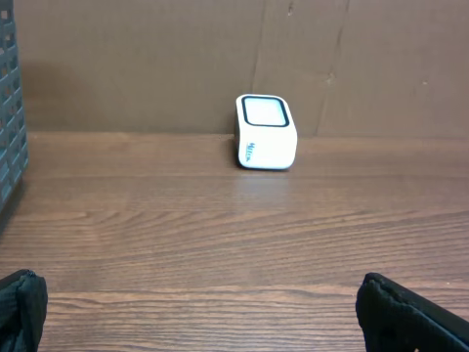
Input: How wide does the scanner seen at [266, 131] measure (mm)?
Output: About 94 mm.
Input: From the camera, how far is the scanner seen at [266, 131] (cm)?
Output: About 48.8 cm.
